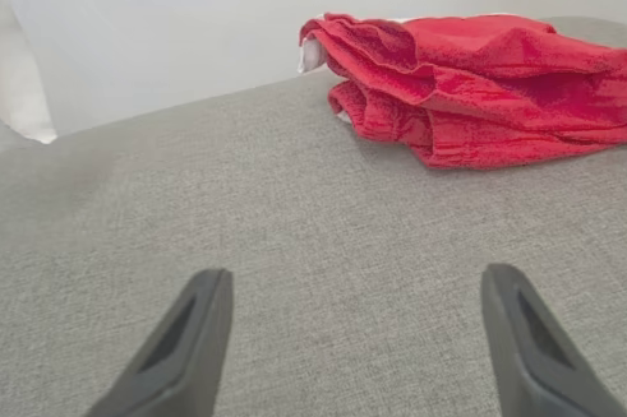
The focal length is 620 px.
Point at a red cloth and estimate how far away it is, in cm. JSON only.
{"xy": [476, 88], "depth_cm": 27.4}
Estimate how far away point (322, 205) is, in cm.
28.3
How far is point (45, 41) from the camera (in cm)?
53.2
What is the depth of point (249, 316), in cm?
23.3
